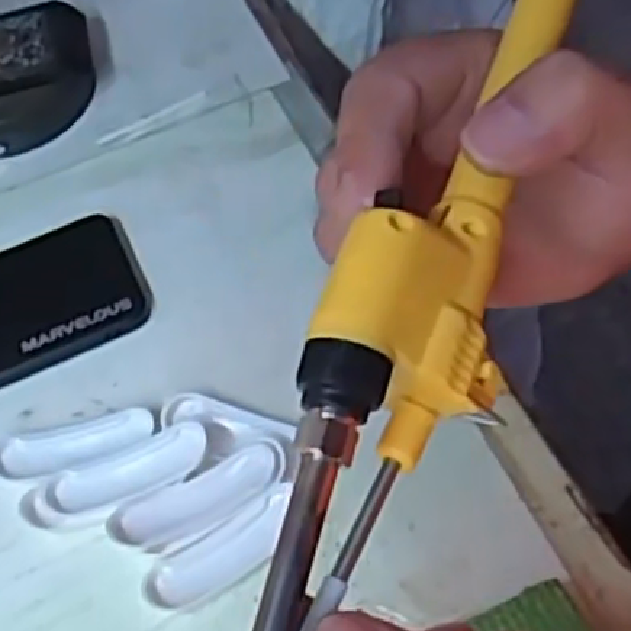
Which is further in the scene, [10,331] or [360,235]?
[10,331]

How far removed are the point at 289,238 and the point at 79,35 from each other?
0.628 feet

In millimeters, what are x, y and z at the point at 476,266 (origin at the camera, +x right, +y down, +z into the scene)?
(38, -12, 230)

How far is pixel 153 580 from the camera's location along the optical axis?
1.266 ft

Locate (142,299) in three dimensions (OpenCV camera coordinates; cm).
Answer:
(-8.3, -0.8, 47.0)

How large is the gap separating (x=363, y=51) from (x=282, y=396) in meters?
0.35

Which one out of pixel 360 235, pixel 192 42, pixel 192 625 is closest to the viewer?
pixel 360 235

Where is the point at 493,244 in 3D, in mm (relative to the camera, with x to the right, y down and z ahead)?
(42, -17, 233)

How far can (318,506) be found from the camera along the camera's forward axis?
19.8cm

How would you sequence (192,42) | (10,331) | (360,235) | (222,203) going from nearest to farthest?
(360,235), (10,331), (222,203), (192,42)

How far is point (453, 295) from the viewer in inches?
8.74

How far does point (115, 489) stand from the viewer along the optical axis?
0.41 metres

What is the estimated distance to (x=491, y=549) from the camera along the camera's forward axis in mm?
384

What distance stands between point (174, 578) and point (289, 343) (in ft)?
0.38

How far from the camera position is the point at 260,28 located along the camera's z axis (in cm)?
58.7

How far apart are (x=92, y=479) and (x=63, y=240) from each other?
142 millimetres

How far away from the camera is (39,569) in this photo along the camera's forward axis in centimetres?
40.4

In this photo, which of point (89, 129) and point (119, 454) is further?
point (89, 129)

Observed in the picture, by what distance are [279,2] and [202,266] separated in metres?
0.30

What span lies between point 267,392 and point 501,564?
4.81 inches

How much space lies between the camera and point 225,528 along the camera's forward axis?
1.298 feet

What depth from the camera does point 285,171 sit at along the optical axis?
1.694 feet

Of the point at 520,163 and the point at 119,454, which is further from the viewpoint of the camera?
the point at 119,454
